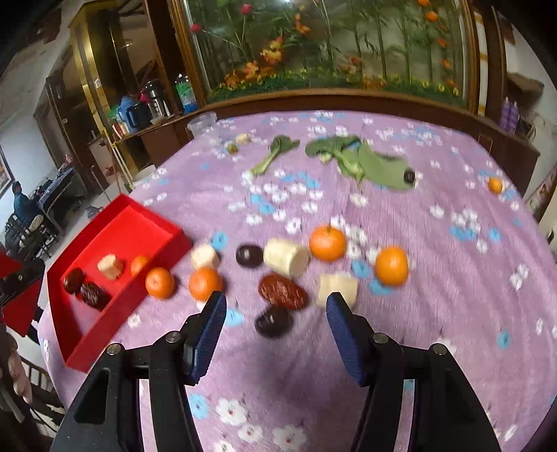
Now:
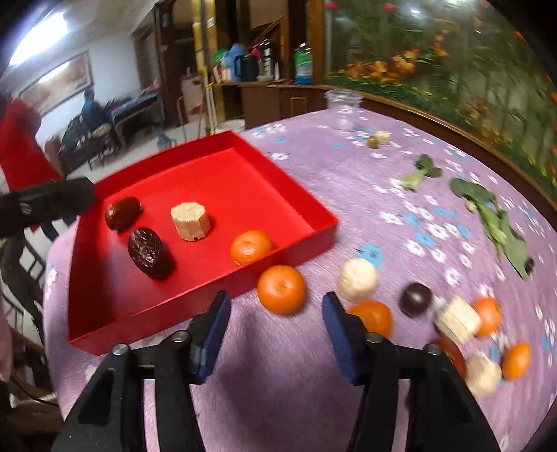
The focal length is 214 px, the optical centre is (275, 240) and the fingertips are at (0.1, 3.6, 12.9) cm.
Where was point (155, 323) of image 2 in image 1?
[107, 331]
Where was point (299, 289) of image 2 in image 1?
[167, 279]
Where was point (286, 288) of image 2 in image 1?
[157, 281]
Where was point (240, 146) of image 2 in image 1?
[131, 203]
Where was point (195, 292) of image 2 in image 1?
[116, 304]
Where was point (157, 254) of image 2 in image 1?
[97, 293]
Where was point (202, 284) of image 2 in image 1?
[116, 296]
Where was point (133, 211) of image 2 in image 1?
[79, 278]
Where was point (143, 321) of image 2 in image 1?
[100, 333]
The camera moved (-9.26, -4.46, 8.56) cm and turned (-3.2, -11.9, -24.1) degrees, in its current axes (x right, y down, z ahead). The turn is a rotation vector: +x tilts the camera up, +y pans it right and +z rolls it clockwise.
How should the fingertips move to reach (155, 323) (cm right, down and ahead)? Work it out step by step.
Match in image 1: (107, 331)
Lens distortion: too large to triangulate
Estimated depth ≈ 12.4 cm
Right of the camera ≈ -8.4 cm
Down from the camera ≈ 5.8 cm
From the fingertips = (right, down, depth) - fingertips = (-8.4, 5.8, 12.4) - (0.1, 3.6, 12.9) = (-8.5, 2.2, -0.5) cm
Is that point where the fingertips would close? no
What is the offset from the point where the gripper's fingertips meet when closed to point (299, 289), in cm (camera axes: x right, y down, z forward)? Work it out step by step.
Match in image 1: (167, 279)
Lens distortion: too large to triangulate
Estimated depth ≈ 13.5 cm
Right of the camera = (x - centre x) · depth / focal length = (299 - 275) · 13.5 / 214 = 1.5 cm
Down from the camera = (y - centre y) · depth / focal length = (289 - 240) · 13.5 / 214 = 3.1 cm
From the fingertips = (right, down, depth) - fingertips = (1.5, 3.1, 13.5) - (0.1, 3.6, 12.9) = (1.4, -0.5, 0.6) cm
Is that point where the fingertips would close? maybe
